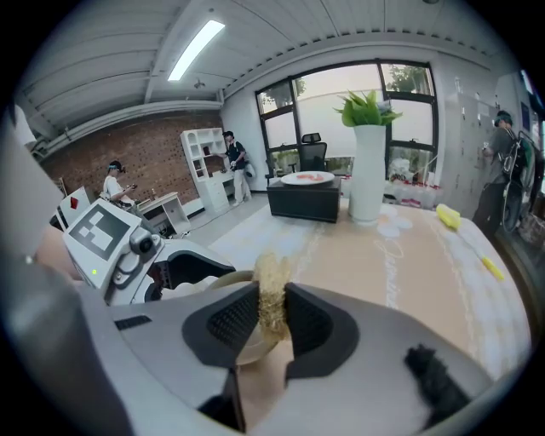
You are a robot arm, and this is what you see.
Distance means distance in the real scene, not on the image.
Q1. The spot at (x=357, y=117) is how far from the spot at (x=318, y=192)?
A1. 19.2 cm

Q2. Distance of the spot at (x=253, y=140) from the lens?
A2. 276.4 cm

Q3. please estimate depth for the spot at (x=180, y=203)
A3. 202.1 cm

